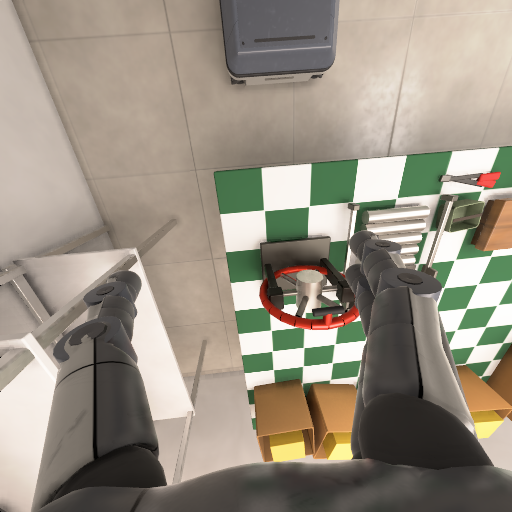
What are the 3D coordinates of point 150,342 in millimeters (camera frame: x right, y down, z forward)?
(-532, 436, 1005)

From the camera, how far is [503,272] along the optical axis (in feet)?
2.445

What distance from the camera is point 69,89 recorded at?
1.010 metres

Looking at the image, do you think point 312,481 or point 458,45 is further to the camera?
point 458,45

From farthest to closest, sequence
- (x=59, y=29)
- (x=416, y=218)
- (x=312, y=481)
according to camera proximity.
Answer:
(x=59, y=29)
(x=416, y=218)
(x=312, y=481)

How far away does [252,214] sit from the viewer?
587 millimetres

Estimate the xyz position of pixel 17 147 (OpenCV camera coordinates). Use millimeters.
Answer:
(-1002, -456, 838)

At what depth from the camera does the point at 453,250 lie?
2.261ft

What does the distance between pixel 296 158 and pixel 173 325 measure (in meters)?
1.591

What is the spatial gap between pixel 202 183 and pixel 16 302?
38.89 inches

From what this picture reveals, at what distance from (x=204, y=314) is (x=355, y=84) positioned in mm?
1818

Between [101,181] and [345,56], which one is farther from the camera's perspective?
[101,181]

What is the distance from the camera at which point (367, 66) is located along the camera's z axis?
41.52 inches

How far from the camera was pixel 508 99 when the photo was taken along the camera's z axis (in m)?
1.164

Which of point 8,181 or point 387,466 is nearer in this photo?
point 387,466

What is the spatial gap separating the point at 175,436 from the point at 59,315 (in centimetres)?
164.8

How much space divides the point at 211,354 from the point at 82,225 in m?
1.439

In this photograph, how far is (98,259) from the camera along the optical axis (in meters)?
0.801

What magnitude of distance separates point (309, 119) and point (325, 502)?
1.406m

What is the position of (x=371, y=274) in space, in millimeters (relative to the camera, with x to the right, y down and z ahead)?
(50, 8, 86)

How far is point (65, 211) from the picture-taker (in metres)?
1.032

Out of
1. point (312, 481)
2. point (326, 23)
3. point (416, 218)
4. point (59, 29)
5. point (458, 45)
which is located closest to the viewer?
point (312, 481)

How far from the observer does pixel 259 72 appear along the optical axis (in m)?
0.883
